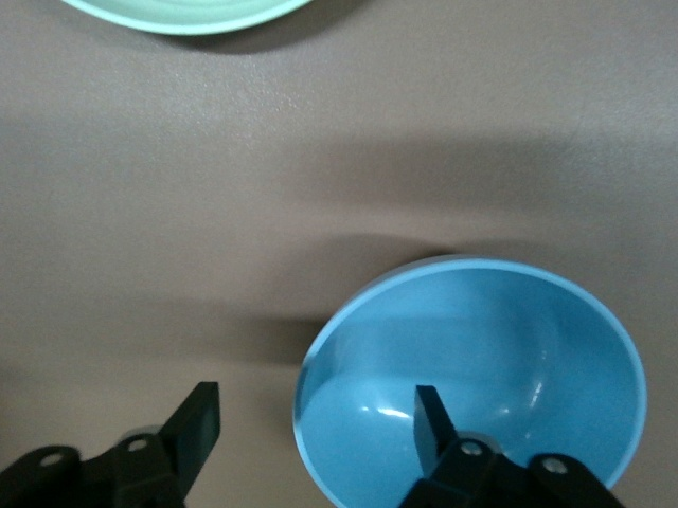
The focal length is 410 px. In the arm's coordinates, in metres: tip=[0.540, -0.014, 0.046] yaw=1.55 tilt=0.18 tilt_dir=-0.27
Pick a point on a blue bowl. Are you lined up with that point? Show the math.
Blue bowl: pixel (487, 359)
Spot straight below the gripper: (321, 385)
Gap right in the image ≈ 0.082 m
Gap up in the image ≈ -0.002 m
Image right, in the arm's axes = (cos(yaw), sin(yaw)) = (cos(1.55), sin(1.55)) = (0.021, 1.000)
Image up, in the arm's axes = (-sin(yaw), cos(yaw)) = (-1.000, 0.021)
Move = gap right × image right + gap up × image up = 0.082 × (0.021, 1.000) + (-0.002) × (-1.000, 0.021) = (0.004, 0.082) m
Goal = tip + move = (0.540, -0.014) + (0.004, 0.082) = (0.544, 0.068) m
Distance to move = √(0.004² + 0.082²) = 0.082 m
Lined up (within 0.02 m)? 0.082 ≥ 0.02, so no
